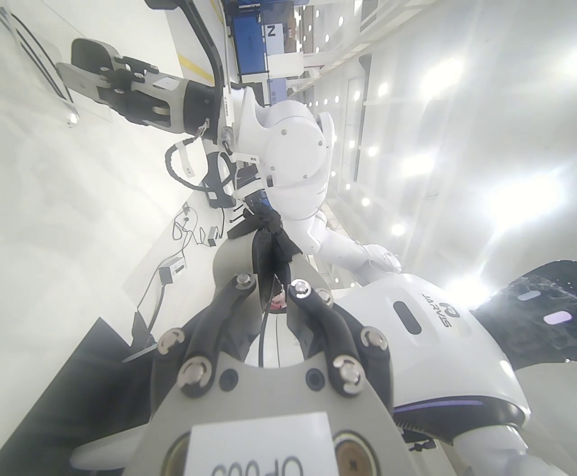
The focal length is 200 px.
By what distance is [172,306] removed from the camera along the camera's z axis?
1565 millimetres

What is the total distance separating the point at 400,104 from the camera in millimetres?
4245

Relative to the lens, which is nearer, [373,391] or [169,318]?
[373,391]

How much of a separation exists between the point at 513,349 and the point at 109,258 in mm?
748

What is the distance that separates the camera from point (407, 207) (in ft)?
14.65

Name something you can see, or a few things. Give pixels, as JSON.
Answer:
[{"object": "black zip tie", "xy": [261, 345]}]

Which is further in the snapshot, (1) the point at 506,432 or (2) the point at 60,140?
(1) the point at 506,432

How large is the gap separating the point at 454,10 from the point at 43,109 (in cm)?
547.0

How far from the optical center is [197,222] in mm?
2144

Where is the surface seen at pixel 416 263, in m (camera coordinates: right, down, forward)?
(3.083, 0.585, 4.453)

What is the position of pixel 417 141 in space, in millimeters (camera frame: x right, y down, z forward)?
(2809, -1901, 4033)

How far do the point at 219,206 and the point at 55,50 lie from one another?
2433mm

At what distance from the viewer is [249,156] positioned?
0.24m

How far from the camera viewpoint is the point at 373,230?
5475mm

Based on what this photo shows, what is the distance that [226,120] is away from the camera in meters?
0.21

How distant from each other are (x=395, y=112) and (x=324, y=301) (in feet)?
18.69

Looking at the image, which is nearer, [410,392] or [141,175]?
[410,392]

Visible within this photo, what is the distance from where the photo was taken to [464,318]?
1.244 feet
